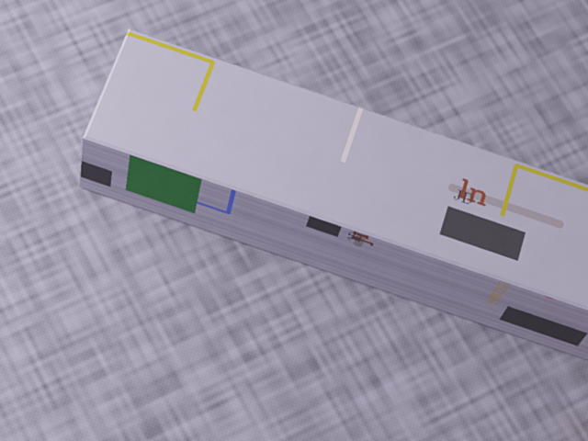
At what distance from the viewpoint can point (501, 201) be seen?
590mm

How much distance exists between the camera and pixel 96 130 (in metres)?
0.58

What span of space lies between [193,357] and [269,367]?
26 millimetres

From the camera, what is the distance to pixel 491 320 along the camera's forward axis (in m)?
0.60

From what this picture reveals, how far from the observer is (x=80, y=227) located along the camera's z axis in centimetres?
60.6

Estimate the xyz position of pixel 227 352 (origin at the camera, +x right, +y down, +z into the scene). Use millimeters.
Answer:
(-22, 44, 594)

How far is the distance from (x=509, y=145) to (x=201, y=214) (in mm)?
120

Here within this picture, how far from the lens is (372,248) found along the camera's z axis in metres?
0.59

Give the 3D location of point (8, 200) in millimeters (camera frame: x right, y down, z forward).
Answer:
(-98, -7, 606)

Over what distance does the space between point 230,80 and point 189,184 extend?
3.9 cm

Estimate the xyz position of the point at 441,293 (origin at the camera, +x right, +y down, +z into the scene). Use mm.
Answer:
(50, 25, 599)

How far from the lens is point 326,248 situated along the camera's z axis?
0.60 meters

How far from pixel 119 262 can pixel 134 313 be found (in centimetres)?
1.9

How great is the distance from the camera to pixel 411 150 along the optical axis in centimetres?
59.4

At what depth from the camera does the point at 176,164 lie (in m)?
0.58

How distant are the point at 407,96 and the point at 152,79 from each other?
0.343ft

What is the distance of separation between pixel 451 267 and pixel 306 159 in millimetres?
60

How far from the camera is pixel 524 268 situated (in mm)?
580
